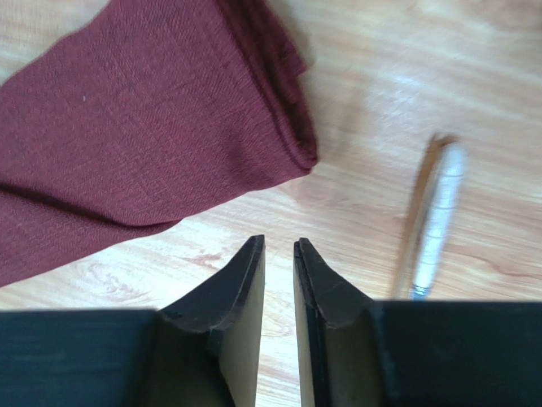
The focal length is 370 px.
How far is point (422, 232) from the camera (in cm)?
17.7
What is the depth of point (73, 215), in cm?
19.5
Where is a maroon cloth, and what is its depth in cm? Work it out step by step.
Pixel: (149, 123)
Edge pixels: (62, 38), (132, 238)
Apparent size = sqrt((132 - 62)^2 + (238 - 38)^2) = 212 px
Real size ≈ 10.1 cm
Depth = focal length * real size / apparent size = 370 * 10.1 / 212 = 17.6 cm
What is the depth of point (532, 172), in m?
0.161
